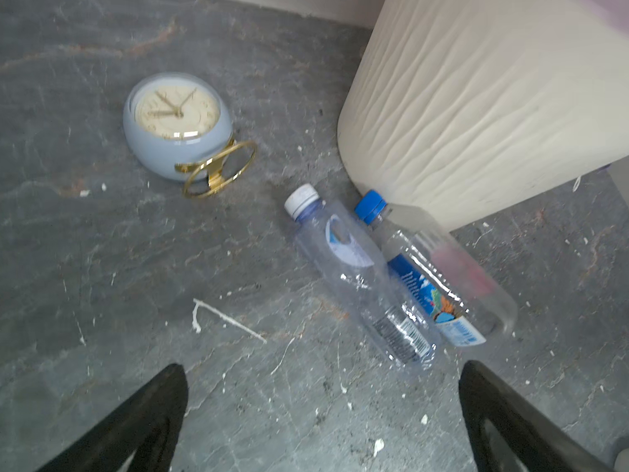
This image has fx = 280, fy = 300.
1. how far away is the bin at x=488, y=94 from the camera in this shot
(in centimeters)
17.1 cm
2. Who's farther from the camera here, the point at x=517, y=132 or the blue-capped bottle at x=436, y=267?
The blue-capped bottle at x=436, y=267
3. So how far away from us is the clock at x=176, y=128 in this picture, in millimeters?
233 mm
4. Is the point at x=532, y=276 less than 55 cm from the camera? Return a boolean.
True
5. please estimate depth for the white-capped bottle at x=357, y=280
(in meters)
0.239 m
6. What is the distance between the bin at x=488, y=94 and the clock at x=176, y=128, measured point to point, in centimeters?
23.3 cm
